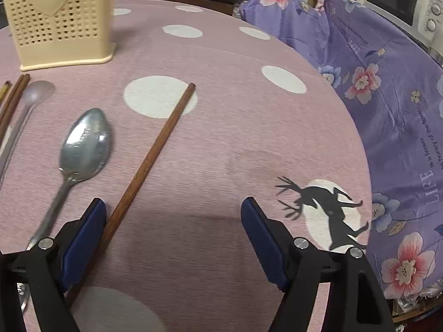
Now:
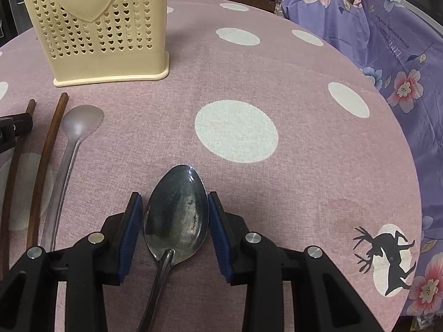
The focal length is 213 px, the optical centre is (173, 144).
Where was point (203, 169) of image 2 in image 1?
[124, 121]
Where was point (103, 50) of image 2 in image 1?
[60, 38]
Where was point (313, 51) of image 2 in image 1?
[256, 43]
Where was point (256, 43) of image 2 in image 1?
[198, 35]
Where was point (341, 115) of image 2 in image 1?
[270, 89]
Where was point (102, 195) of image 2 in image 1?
[44, 141]
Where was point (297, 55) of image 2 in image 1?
[237, 45]
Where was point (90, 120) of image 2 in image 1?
[43, 91]
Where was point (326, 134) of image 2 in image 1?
[249, 101]
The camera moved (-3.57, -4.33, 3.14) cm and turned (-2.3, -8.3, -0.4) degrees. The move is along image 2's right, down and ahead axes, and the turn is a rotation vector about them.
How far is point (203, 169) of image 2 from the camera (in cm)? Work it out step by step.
Match in image 1: (124, 121)
Lens distortion: small
Corrected for the turn = (124, 121) rotated by (2.3, 8.3, 0.4) degrees = (156, 113)
Shift in y = 113 - 169 = -56 px
Pixels from centre = 113 - 144 = -31 px
Depth = (focal length × move down - pixels from centre × move ahead) / shift = (213 × (-4.33) - (-31) × 3.14) / (-56) = (-922.29 - (-97.34)) / (-56) = -824.95 / (-56) = 14.7 cm
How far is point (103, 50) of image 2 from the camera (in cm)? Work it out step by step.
Match in image 1: (60, 38)
Lens distortion: too large to triangulate
Depth by eye ≈ 18.3 cm
